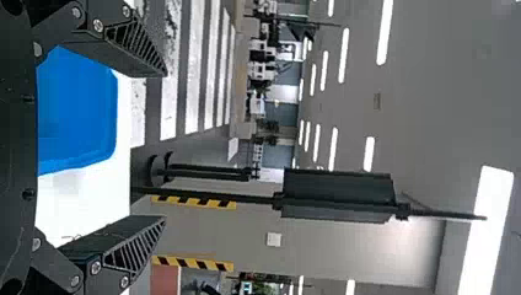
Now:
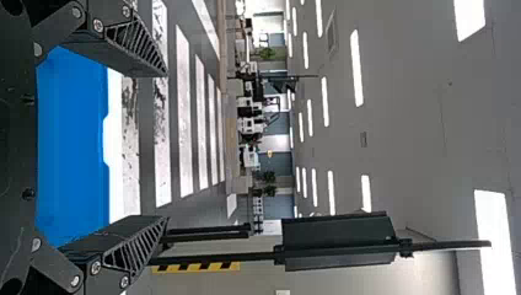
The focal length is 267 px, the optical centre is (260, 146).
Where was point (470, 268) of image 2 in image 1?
[456, 237]
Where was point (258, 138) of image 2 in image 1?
[267, 85]
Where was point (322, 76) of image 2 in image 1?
[345, 27]
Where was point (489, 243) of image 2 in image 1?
[485, 218]
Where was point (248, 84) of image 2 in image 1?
[265, 25]
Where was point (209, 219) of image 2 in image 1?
[210, 159]
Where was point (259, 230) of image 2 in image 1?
[256, 176]
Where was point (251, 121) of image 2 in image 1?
[262, 66]
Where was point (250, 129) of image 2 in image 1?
[260, 75]
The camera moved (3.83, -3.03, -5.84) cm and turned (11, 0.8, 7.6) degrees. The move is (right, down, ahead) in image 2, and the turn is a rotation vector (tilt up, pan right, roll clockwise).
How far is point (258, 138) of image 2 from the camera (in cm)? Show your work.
Match in image 1: (267, 85)
Lens distortion: small
Corrected for the turn = (267, 85) rotated by (-11, -0.8, -7.6) degrees = (259, 137)
Disparity in x = 259 - 258 = 1 px, too small to triangulate
Estimated depth ~ 1103.7 cm
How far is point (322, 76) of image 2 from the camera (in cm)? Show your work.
Match in image 1: (345, 27)
Lens distortion: small
Corrected for the turn = (345, 27) rotated by (-11, -0.8, -7.6) degrees = (323, 75)
Disparity in x = 323 - 322 = 1 px, too small to triangulate
Estimated depth ~ 719.0 cm
